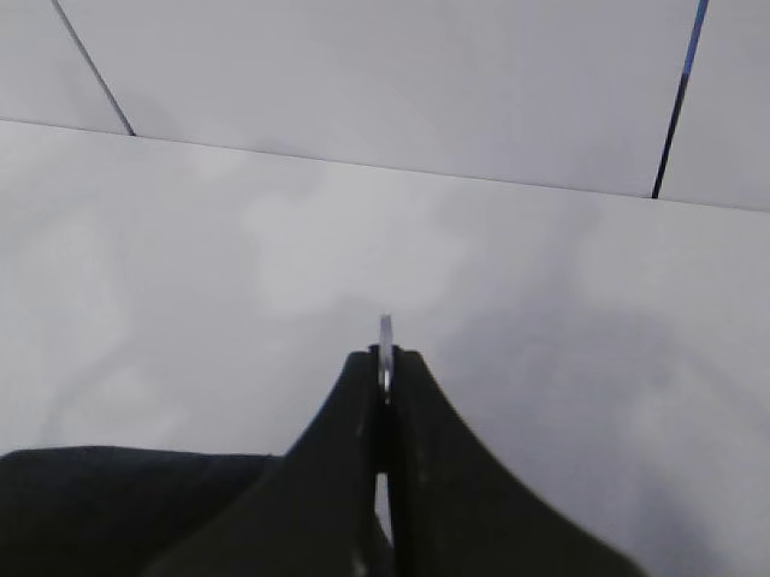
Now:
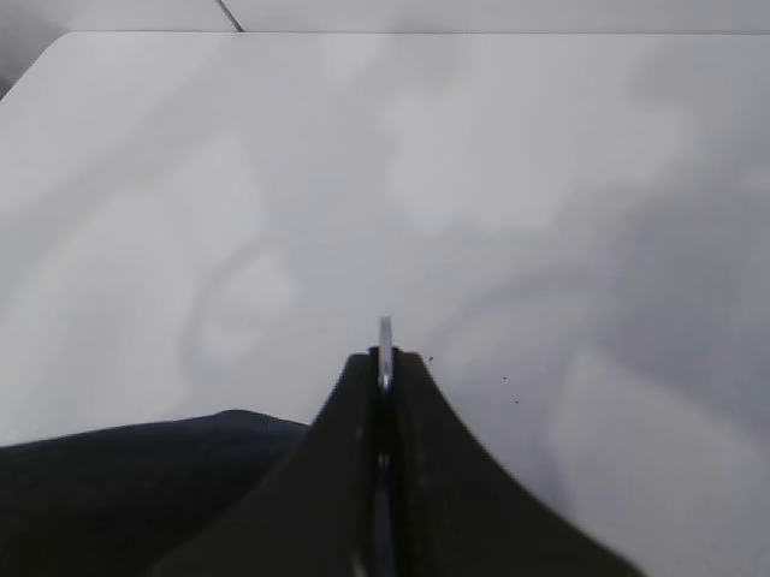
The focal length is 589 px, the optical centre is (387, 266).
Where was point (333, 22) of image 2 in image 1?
[234, 135]
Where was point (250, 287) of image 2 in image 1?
[144, 400]
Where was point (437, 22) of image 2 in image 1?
[341, 148]
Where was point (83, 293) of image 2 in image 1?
out of view
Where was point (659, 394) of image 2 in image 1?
[578, 498]
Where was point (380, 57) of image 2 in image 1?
[284, 172]
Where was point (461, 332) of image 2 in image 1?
hidden
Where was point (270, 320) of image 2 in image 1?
[169, 437]
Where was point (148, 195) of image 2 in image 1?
[8, 294]
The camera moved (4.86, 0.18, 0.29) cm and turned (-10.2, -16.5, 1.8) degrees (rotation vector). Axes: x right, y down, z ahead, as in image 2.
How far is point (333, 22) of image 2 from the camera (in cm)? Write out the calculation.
Same point in image 1: (234, 135)
Lens distortion: small
Without the rotation = (234, 135) rotated by (10.2, 16.5, -1.8) degrees = (398, 28)
Parallax in x = 398 - 333 = 65 px
Pixels from centre = 398 - 387 = 11 px
Depth = (focal length · move right - pixels from centre · move ahead) / parallax = (589 · 4.86 - 11 · 0.29) / 65 = (2862.54 - 3.19) / 65 = 2859.35 / 65 = 44.0 cm
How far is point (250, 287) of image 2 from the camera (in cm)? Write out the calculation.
Same point in image 1: (144, 400)
Lens distortion: small
Without the rotation = (144, 400) rotated by (10.2, 16.5, -1.8) degrees = (332, 291)
Parallax in x = 332 - 250 = 82 px
Pixels from centre = 332 - 387 = -55 px
Depth = (focal length · move right - pixels from centre · move ahead) / parallax = (589 · 4.86 - (-55) · 0.29) / 82 = (2862.54 - (-15.95)) / 82 = 2878.49 / 82 = 35.1 cm
